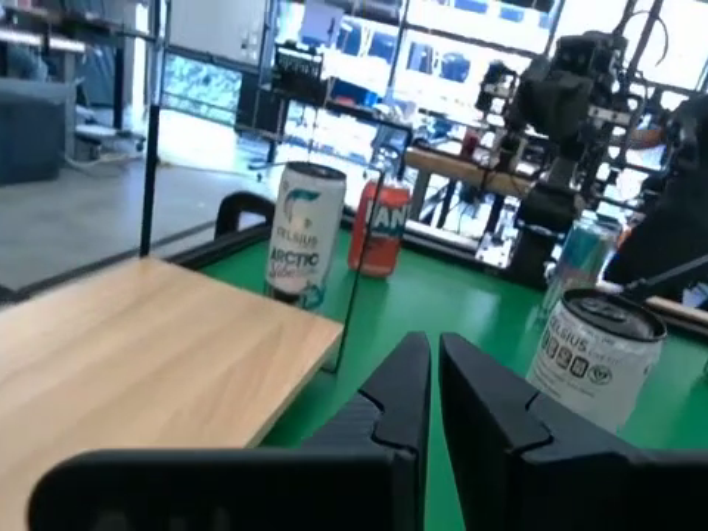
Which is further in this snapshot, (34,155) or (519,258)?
(34,155)

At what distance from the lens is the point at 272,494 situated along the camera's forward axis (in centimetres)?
3.6

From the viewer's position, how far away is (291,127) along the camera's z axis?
13.666 ft

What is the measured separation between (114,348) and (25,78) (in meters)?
4.281

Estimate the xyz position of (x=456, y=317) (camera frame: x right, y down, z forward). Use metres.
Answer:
(0.131, 0.066, 0.599)

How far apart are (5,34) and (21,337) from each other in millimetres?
4162

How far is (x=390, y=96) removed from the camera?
396.8cm

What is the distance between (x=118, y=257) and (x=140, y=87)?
2.718 meters

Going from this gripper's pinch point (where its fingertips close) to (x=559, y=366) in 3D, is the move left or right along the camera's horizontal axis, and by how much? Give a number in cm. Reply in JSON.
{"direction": "right", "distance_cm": 9.2}

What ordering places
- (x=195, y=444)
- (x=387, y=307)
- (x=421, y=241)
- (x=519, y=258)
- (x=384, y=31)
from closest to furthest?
1. (x=195, y=444)
2. (x=387, y=307)
3. (x=519, y=258)
4. (x=421, y=241)
5. (x=384, y=31)

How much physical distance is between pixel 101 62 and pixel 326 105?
2.262 meters

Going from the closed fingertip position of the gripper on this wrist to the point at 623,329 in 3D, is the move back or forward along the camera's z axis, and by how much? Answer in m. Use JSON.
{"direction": "forward", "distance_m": 0.128}

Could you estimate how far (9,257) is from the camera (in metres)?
2.434

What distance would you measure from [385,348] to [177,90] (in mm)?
4912

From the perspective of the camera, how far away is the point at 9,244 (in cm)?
257.6

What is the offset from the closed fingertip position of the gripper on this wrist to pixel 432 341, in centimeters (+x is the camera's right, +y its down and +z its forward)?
(7.0, 6.4, 41.6)

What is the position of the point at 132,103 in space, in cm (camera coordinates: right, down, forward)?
(-213.4, -156.1, 476.7)

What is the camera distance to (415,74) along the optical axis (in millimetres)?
3879

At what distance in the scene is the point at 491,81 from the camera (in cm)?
57.3

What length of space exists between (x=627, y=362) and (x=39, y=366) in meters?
0.328

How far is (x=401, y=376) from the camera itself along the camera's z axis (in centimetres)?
8.0

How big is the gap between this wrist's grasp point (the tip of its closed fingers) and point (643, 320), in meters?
0.199

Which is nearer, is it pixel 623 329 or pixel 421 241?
pixel 623 329

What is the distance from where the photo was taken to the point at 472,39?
12.245ft

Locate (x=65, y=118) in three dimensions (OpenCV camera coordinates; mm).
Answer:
(-2057, -1051, 3560)

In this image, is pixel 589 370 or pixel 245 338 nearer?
pixel 589 370

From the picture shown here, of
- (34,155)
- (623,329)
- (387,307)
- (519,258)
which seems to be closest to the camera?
(623,329)
